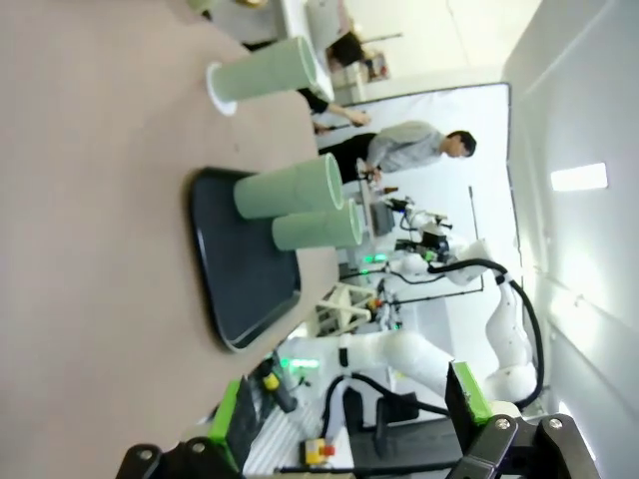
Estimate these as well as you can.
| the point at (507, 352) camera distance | 92 cm |
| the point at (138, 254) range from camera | 35 cm |
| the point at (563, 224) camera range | 287 cm |
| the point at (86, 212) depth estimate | 28 cm |
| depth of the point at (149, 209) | 37 cm |
